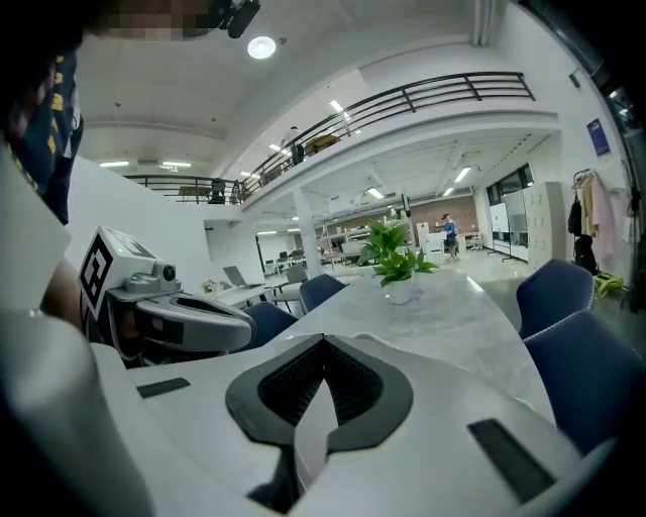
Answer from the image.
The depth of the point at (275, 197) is 361.1 centimetres.
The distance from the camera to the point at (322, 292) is 86.1 centimetres.
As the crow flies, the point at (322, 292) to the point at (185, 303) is 75.6 centimetres.
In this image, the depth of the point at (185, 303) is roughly 13.3 centimetres.
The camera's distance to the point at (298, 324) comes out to 55.1 centimetres.
